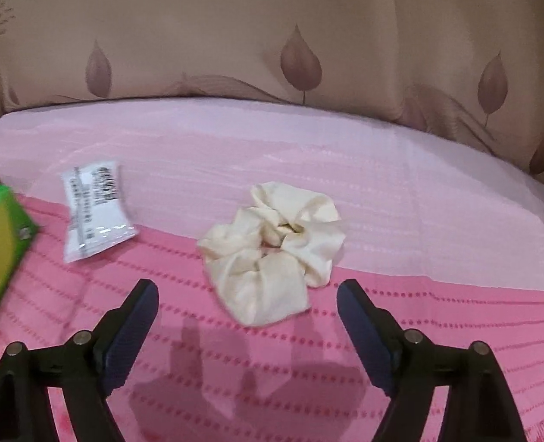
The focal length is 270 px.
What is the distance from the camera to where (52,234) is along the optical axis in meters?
0.17

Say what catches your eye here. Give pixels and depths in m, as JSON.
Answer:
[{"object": "white sachet", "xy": [95, 211], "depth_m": 0.170}, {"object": "cream satin scrunchie", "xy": [271, 250], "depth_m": 0.162}]

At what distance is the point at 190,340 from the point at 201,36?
314mm

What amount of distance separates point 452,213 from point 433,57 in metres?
0.18

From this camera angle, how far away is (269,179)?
22.2 centimetres

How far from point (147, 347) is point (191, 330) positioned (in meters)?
0.03

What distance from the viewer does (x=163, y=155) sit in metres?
0.24

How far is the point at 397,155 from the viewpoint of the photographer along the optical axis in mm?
257

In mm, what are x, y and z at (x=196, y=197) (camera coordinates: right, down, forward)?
(-60, -18, 206)

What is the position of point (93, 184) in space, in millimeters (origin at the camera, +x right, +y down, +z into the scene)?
(-154, -30, 190)

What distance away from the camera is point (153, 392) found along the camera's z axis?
0.11 metres

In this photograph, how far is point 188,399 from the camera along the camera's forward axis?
114 mm

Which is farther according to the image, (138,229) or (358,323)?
(138,229)

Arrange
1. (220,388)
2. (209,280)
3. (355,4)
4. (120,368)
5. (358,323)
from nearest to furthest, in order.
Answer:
(120,368) → (358,323) → (220,388) → (209,280) → (355,4)

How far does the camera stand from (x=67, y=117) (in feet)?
1.00

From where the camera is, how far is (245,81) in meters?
0.29

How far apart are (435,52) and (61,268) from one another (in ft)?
1.39

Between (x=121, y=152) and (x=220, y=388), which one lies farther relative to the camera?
(x=121, y=152)
